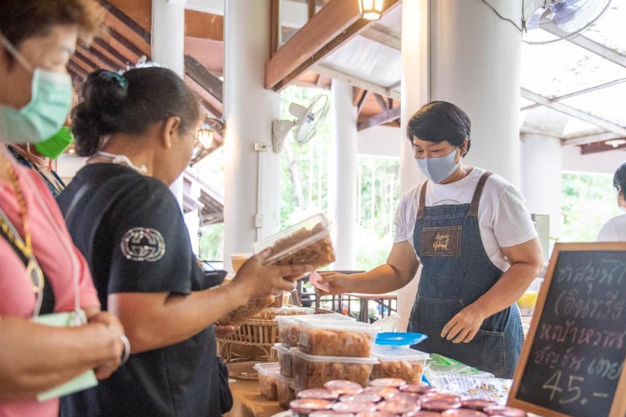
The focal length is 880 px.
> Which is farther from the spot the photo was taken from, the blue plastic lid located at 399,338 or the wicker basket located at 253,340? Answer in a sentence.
It would be the wicker basket.
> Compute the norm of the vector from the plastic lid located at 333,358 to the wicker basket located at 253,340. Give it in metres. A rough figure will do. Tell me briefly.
0.6 m
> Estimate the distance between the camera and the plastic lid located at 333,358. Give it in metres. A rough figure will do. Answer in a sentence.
Its depth is about 1.7 m.
